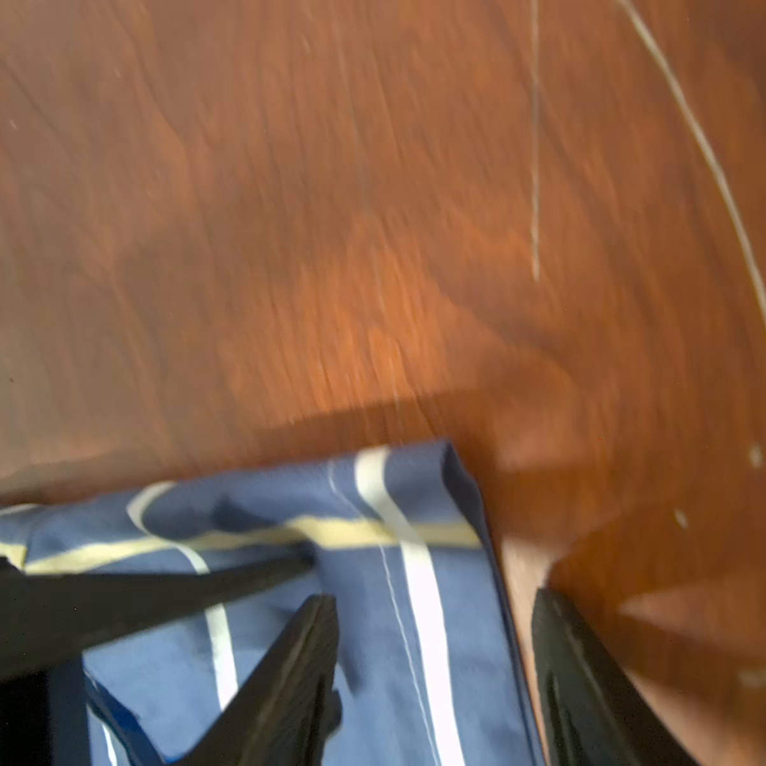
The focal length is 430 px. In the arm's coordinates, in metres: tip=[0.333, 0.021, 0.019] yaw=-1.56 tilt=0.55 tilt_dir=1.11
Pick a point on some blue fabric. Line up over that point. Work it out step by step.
Blue fabric: at (495, 729)
Spot straight below the gripper: (460, 604)
Error right in the image ≈ 0.010 m
Error up in the image ≈ -0.029 m
Image right, in the arm's axes = (cos(yaw), sin(yaw)) = (cos(-1.56), sin(-1.56)) = (0.011, -1.000)
Image up, in the arm's axes = (-sin(yaw), cos(yaw)) = (1.000, 0.011)
Move = error right * image right + error up * image up = 0.010 * (0.011, -1.000) + (-0.029) * (1.000, 0.011) = (-0.029, -0.010) m
New position = tip + move = (0.333, 0.021) + (-0.029, -0.010) = (0.304, 0.011) m
Length of the move = sqrt((-0.029)^2 + (-0.010)^2) = 0.031 m
Lined up already (within 0.02 m)? 0.031 >= 0.02, so no
